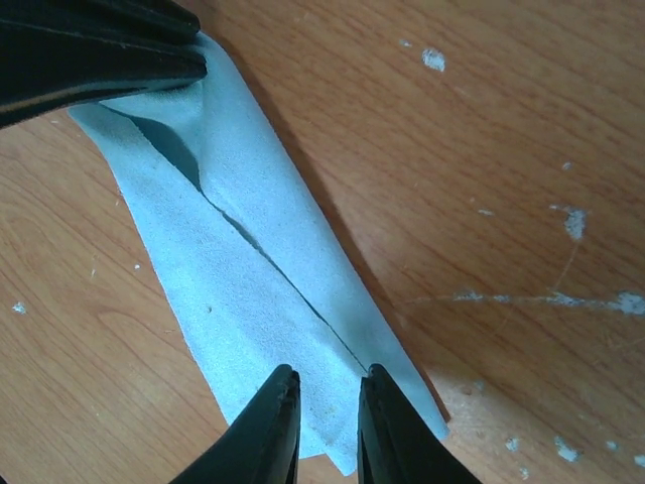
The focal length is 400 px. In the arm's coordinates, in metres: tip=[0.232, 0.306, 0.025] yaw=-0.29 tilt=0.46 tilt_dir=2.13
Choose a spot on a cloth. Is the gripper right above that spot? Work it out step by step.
Cloth: at (265, 291)
Where the gripper would land: (348, 346)
Offset right in the image ~ -0.025 m
Offset up in the image ~ 0.014 m
Image right, in the arm's axes = (cos(yaw), sin(yaw)) = (cos(-0.29), sin(-0.29)) = (0.958, -0.286)
Image up, in the arm's axes = (-sin(yaw), cos(yaw)) = (0.286, 0.958)
Move = offset right * image right + offset up * image up = -0.025 * (0.958, -0.286) + 0.014 * (0.286, 0.958) = (-0.020, 0.021) m
New position = tip + move = (0.232, 0.306) + (-0.020, 0.021) = (0.212, 0.327) m
Distance to move = sqrt((-0.020)**2 + 0.021**2) = 0.029 m
Lined up (within 0.02 m)? 0.029 >= 0.02, so no
